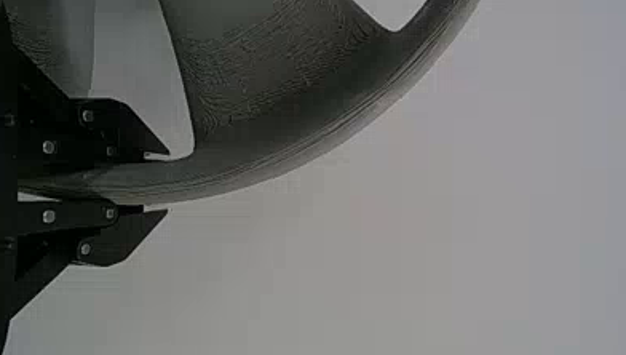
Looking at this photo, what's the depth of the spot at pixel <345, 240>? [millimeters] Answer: The camera is 227mm from the spot at pixel <345, 240>.
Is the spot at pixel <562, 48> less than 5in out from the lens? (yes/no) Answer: No
